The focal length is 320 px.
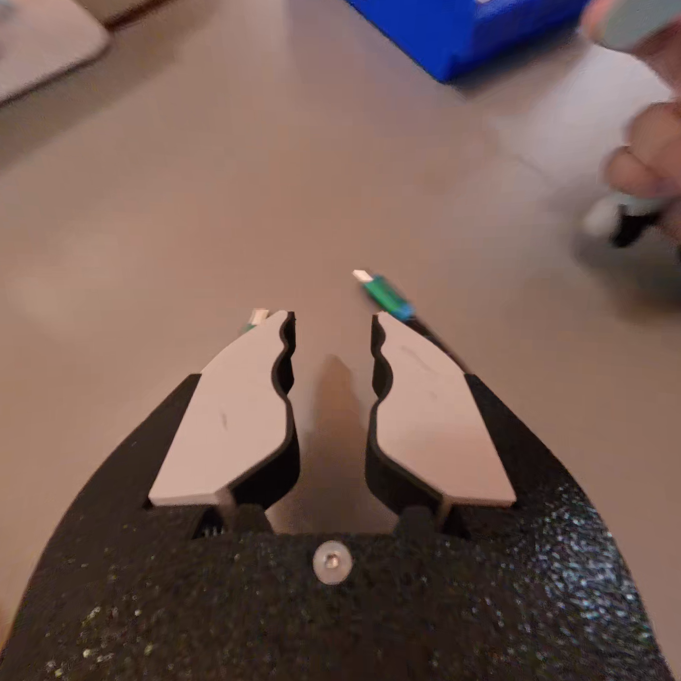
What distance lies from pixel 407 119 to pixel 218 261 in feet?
0.619

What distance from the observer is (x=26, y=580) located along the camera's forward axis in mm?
153

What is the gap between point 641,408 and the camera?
0.604ft

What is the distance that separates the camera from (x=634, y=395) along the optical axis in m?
0.186

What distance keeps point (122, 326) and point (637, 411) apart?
1.011 feet

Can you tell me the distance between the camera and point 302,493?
0.168 m

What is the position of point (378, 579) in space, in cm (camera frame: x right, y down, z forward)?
(0.5, 3.5, 4.7)

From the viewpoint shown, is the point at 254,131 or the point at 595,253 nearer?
the point at 595,253

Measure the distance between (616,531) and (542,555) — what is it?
16.3 centimetres

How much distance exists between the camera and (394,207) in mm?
230

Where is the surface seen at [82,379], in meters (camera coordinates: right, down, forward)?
(-0.153, 0.023, 0.186)

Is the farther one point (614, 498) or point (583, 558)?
point (614, 498)

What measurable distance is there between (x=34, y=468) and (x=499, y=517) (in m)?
0.228

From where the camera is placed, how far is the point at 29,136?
0.249 m

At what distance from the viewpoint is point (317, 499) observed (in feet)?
0.548

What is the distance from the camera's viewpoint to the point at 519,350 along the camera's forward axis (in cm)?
19.5

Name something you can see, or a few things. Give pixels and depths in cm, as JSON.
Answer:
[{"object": "blue box", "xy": [449, 15], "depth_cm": 22.9}]
